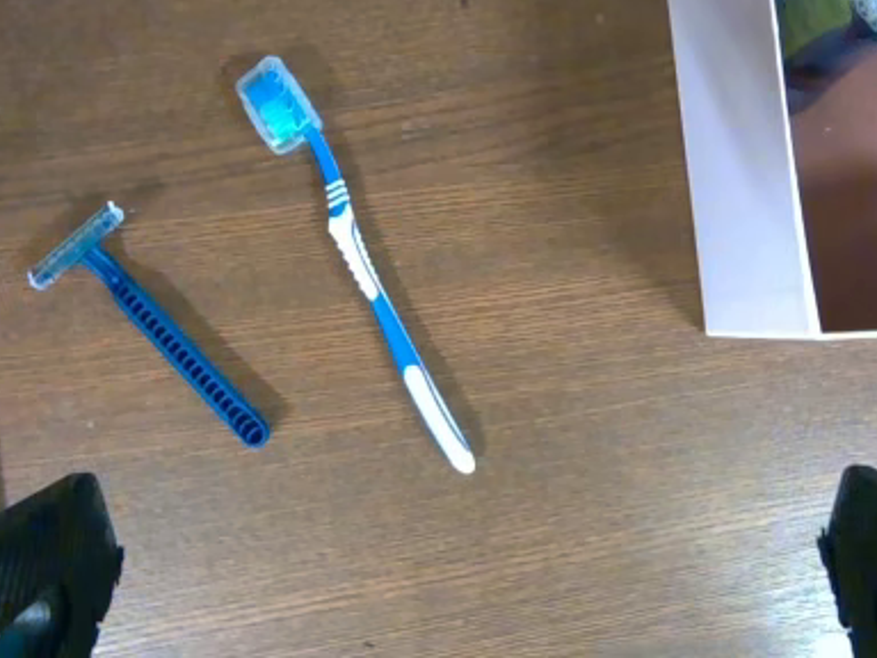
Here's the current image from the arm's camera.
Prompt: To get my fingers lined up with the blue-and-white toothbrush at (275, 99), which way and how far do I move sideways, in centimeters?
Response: left 8.4

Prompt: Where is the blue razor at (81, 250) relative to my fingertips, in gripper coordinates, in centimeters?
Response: left 16.0, down 6.0 and forward 19.6

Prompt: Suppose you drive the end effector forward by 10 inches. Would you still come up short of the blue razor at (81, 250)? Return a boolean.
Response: false

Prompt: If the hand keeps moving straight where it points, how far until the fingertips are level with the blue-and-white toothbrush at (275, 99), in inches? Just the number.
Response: 9.1

